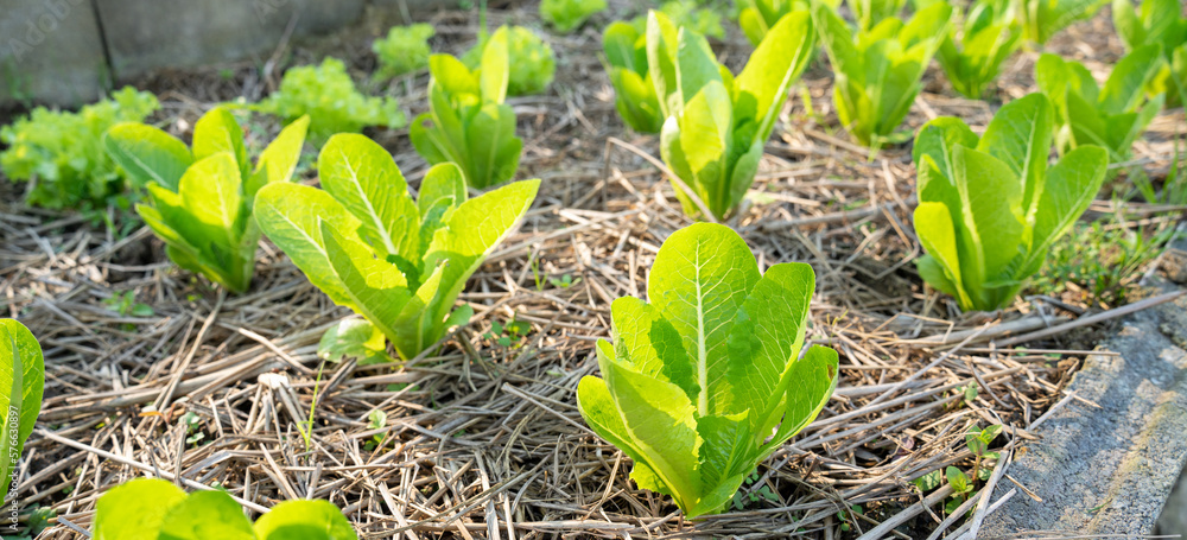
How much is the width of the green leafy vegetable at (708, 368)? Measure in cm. approx. 17.0 cm
